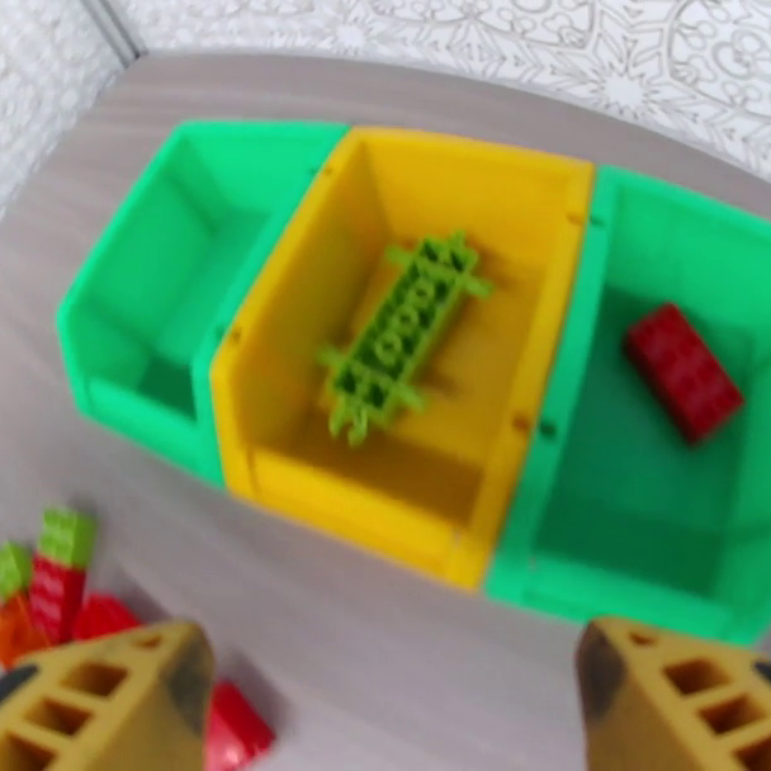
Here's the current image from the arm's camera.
If the camera rolled a full turn around its lens axis, which side of the image would the red lego near 663,346 be on, left or right?
A. right B. left
Answer: A.
If this camera image were flipped horizontally twice, which side of the red lego near 663,346 would the lime green lego near 370,387 be on: right or left?
A. right B. left
Answer: B.
